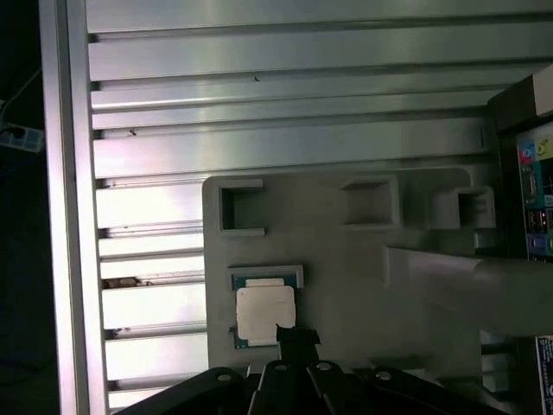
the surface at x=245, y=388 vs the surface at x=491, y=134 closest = the surface at x=245, y=388
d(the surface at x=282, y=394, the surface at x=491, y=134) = 0.28 metres
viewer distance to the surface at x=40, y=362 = 1.05 metres
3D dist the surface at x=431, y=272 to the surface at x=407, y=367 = 0.12 metres
